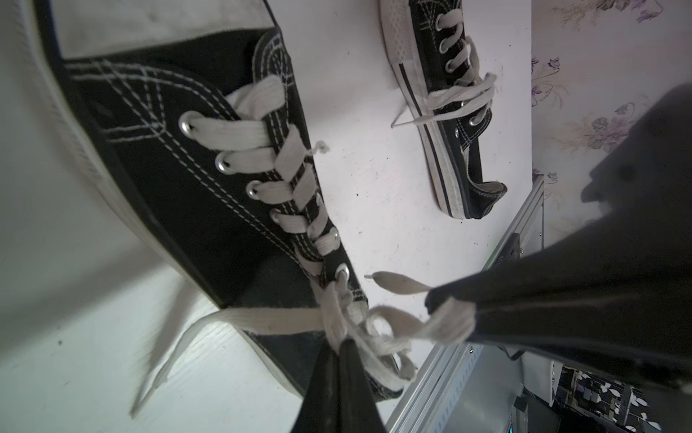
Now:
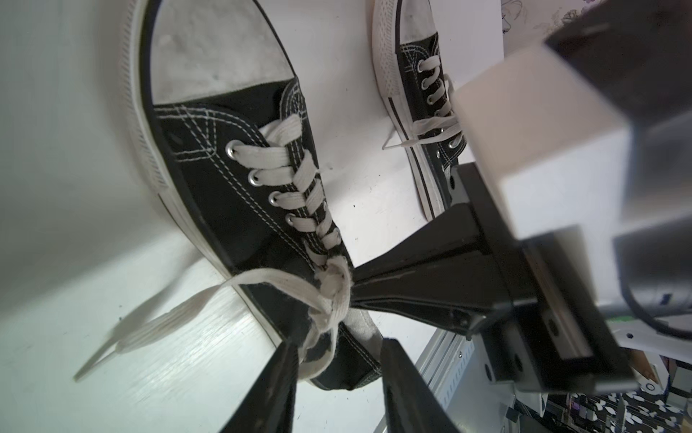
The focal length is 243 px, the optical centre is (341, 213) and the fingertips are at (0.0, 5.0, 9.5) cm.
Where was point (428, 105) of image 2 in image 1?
[447, 73]
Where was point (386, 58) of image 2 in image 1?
[398, 13]
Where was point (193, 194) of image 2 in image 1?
[138, 186]
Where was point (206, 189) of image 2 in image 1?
[156, 179]
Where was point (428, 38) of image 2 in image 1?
out of view
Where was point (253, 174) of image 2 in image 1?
[222, 158]
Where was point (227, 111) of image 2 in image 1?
[175, 69]
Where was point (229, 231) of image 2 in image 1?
[193, 232]
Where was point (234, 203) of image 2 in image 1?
[199, 196]
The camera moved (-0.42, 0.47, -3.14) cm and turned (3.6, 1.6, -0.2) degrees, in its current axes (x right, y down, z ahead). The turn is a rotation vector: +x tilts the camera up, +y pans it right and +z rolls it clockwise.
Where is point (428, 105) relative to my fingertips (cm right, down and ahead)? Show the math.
Match in image 1: (447, 73)
Lens distortion: small
Without the rotation = (447, 73) rotated by (-3.6, -1.6, 0.2) degrees = (436, 94)
Shift in y = 94 − 105 = -11 px
Pixels from centre = 94 − 213 = -119 px
Depth = (focal length × move down − pixels from centre × move ahead) / shift = (243 × 0.47 − (-119) × (-3.14)) / (-11) = (114.21 − 373.66) / (-11) = -259.45 / (-11) = 23.6 cm
Right of the camera ≈ 8.4 cm
Down from the camera ≈ -9.8 cm
From the fingertips = (right, down, depth) − fingertips = (8.4, -9.8, 23.6) − (0.0, 5.0, 9.5) = (8.4, -14.8, 14.1) cm
Would the fingertips close on that exact spot? no
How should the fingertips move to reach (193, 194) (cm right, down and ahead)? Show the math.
Match in image 1: (138, 186)
Lens distortion: small
Without the rotation = (138, 186) rotated by (-3.6, -1.6, 0.2) degrees = (127, 200)
Shift in x = 127 − 193 = -66 px
Pixels from centre = 127 − 341 = -214 px
Depth = (focal length × move right − pixels from centre × move ahead) / shift = (243 × (-0.42) − (-214) × (-3.14)) / (-66) = (-102.06 − 671.96) / (-66) = -774.02 / (-66) = 11.7 cm
Right of the camera = (x − centre x) × depth / focal length = (193 − 341) × 11.7 / 243 = -7.1 cm
Down from the camera = (y − centre y) × depth / focal length = (194 − 213) × 11.7 / 243 = -0.9 cm
From the fingertips = (right, down, depth) − fingertips = (-7.1, -0.9, 11.7) − (0.0, 5.0, 9.5) = (-7.1, -5.9, 2.2) cm
Would the fingertips close on that exact spot? no
